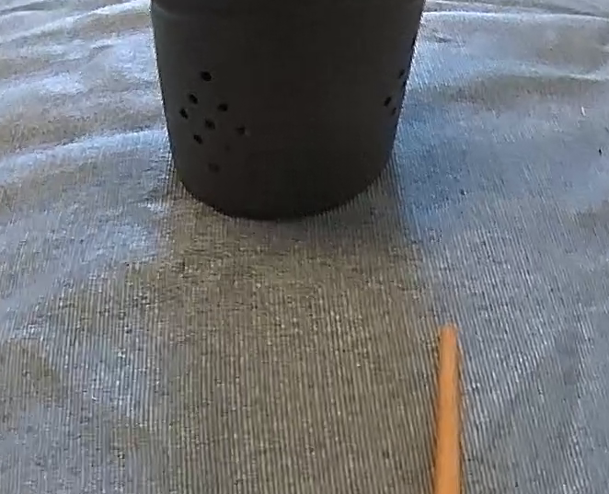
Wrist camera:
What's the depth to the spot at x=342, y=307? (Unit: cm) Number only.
15.4

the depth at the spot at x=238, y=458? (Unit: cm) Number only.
12.8

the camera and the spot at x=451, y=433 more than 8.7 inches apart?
No.

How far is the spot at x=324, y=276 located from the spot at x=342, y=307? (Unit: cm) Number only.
1.2

